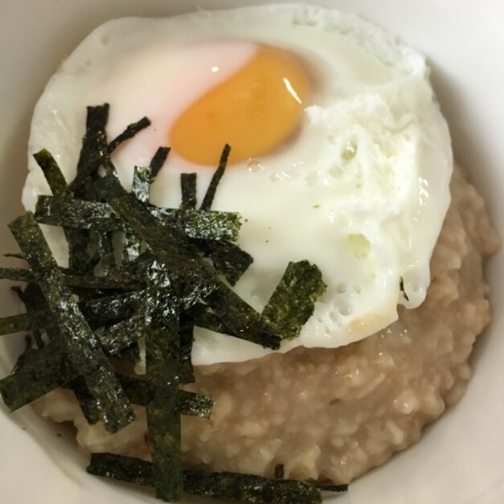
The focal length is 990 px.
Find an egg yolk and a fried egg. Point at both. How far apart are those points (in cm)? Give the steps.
Egg yolk: at (245, 111), depth: about 24.2 cm
Fried egg: at (286, 143), depth: about 24.2 cm
Offset in the image plane: about 1.3 cm
Depth offset = 24.2 - 24.2 = 0.0 cm
Straight-line distance = sqrt(offset in the image plane^2 + depth offset^2) = sqrt(1.3^2 + 0.0^2) = 1.3 cm
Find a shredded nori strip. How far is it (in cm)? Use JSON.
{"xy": [74, 326], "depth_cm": 20.9}
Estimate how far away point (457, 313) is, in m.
0.237
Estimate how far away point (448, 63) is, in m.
0.255
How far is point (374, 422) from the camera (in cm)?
22.6
